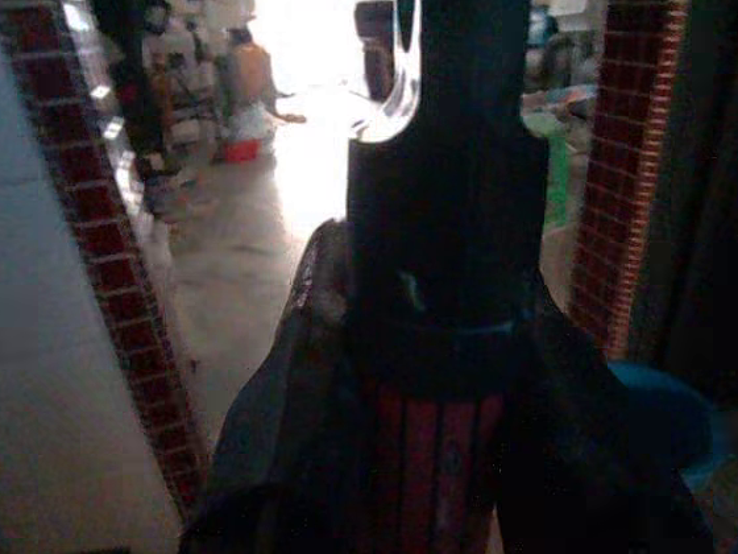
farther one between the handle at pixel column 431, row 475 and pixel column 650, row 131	Pixel column 650, row 131
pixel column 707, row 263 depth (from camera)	100.7 cm
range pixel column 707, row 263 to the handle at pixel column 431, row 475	113.4 cm
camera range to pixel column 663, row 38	83.7 cm
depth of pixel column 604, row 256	107.1 cm
